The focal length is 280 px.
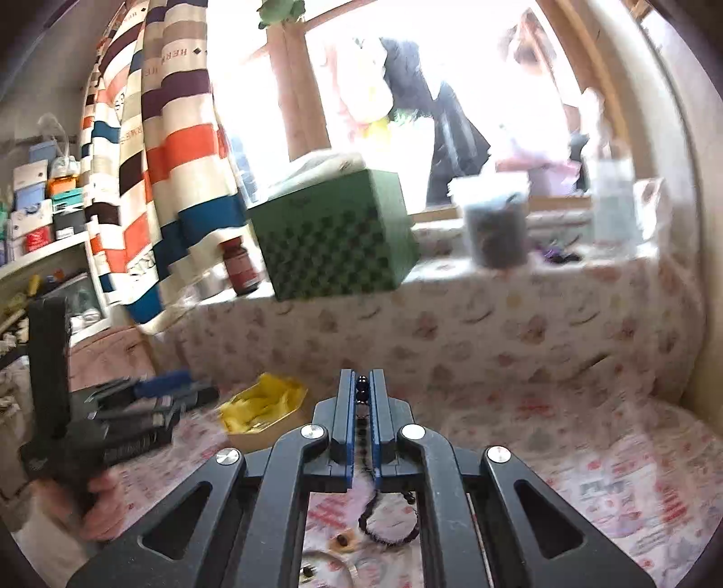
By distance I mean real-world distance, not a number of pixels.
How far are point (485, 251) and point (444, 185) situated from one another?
0.523m

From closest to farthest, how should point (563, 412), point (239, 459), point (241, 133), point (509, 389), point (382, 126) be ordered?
1. point (239, 459)
2. point (563, 412)
3. point (509, 389)
4. point (241, 133)
5. point (382, 126)

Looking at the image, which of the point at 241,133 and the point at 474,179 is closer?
the point at 474,179

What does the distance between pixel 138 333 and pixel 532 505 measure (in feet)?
1.791

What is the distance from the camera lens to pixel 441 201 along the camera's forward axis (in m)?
0.743

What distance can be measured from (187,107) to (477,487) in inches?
22.50

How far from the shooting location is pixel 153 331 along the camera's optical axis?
54.5 centimetres

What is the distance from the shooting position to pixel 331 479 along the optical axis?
0.065m

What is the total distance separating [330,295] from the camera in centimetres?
33.3

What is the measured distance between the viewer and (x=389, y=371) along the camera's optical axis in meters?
0.374

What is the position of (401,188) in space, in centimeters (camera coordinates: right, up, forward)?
(5.2, 15.4, 34.1)

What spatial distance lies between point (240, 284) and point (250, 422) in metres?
0.241

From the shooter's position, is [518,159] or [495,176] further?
[518,159]

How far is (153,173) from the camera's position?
1.093ft

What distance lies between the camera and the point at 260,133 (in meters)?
0.491

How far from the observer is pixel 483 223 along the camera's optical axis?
0.906ft

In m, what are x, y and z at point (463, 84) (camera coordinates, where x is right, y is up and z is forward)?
(0.297, 0.642, 0.576)
